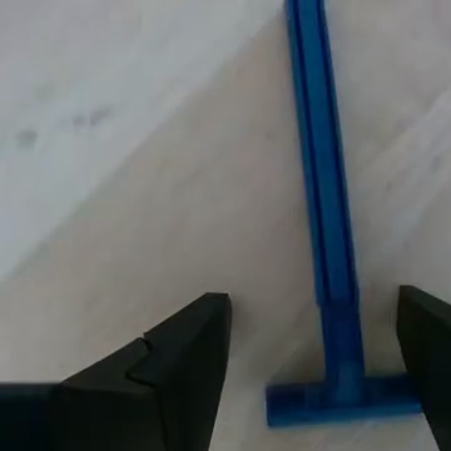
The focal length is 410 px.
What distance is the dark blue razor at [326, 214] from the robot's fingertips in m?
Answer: 0.025 m, roughly.
